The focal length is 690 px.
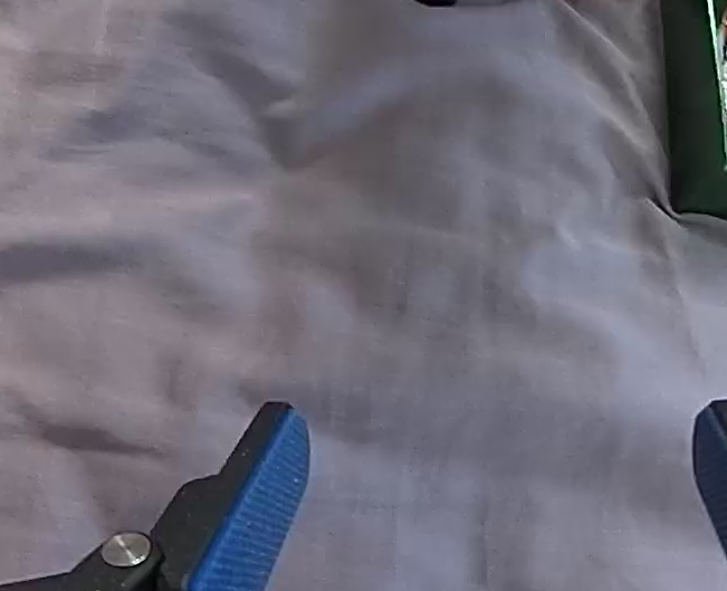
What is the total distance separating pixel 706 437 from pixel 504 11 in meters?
0.165

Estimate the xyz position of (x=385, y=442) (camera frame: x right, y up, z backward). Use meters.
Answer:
(0.005, -0.037, -0.168)

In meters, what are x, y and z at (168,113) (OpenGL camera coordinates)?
(-0.060, 0.053, -0.196)

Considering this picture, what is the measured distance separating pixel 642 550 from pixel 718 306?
77 mm

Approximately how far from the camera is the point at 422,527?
0.165 m

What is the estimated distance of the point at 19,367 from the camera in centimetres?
16.6

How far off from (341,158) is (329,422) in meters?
0.077

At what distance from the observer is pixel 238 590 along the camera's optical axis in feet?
0.299

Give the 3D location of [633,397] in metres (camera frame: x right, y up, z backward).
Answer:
(0.071, -0.028, -0.173)

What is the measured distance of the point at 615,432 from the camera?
0.560 ft

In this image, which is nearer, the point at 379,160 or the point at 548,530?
the point at 548,530

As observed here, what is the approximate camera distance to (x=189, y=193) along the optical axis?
190mm

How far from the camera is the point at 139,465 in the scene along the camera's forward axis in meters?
0.160

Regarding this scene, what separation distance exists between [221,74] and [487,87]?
0.082 meters

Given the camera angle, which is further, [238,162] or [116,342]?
[238,162]

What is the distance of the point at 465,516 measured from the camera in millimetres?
167

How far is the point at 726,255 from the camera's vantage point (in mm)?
197

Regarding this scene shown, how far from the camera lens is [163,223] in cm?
18.5

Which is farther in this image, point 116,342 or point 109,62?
point 109,62

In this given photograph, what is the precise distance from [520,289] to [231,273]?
0.255ft

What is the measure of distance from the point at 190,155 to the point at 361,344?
0.076 metres
